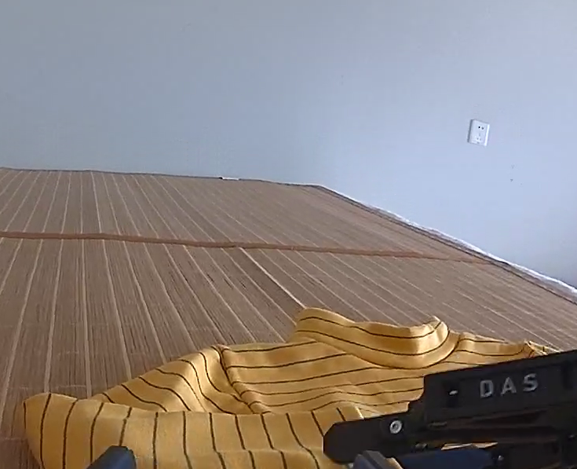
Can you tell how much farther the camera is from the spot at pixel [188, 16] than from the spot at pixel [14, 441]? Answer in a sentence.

It's 135 cm farther away.

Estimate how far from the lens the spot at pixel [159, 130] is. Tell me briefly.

168 cm.

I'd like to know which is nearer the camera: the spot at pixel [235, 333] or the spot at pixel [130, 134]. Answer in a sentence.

The nearer one is the spot at pixel [235, 333].

